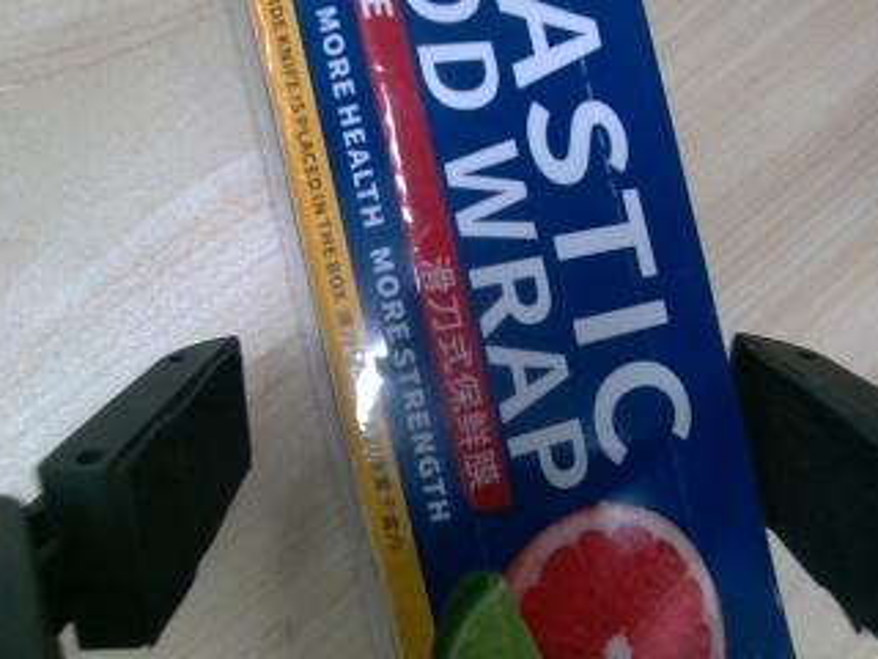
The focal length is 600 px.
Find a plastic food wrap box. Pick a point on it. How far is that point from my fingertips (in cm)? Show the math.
Where the fingertips would meet: pixel (476, 369), depth ≈ 11.4 cm
Plastic food wrap box: pixel (503, 256), depth ≈ 7.1 cm
Ahead = object depth - fingertip depth = 7.1 - 11.4 = -4.3 cm
Right of the fingertips ≈ 0.0 cm
Down from the fingertips ≈ -1.6 cm
Straight-line distance = sqrt(ahead^2 + right^2 + down^2) = sqrt((-4.3)^2 + 0.0^2 + (-1.6)^2) = 4.6 cm
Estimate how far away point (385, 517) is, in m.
0.068
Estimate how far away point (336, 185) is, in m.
0.068
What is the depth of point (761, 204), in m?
0.143
